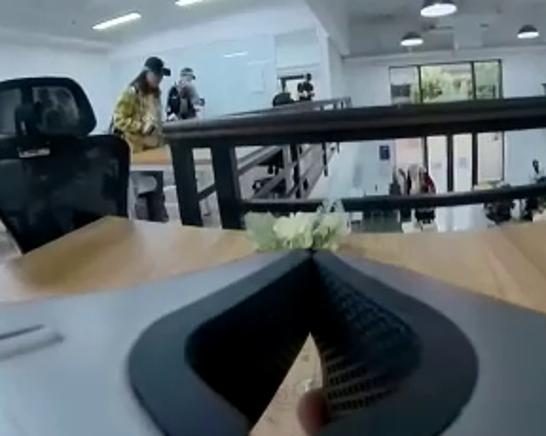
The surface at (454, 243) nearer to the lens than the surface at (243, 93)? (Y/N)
Y
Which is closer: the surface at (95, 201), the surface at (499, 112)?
surface at (499, 112)
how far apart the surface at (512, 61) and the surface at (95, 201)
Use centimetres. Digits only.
794.8
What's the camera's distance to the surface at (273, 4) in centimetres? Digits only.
434.1
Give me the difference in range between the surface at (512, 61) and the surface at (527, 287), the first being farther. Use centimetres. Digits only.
420.8
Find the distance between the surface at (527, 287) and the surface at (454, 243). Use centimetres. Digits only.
18.5
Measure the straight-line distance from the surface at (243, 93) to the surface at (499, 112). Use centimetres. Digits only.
522.0
